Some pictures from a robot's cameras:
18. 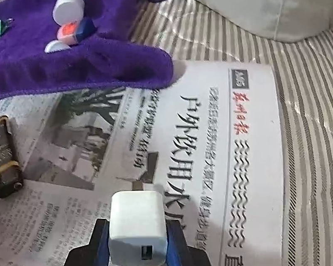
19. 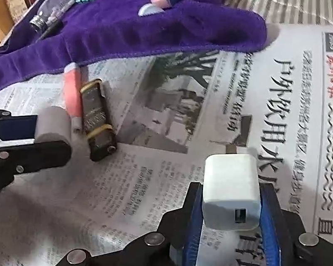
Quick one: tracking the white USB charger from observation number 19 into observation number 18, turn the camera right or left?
left
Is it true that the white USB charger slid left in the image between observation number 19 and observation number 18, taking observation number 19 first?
yes
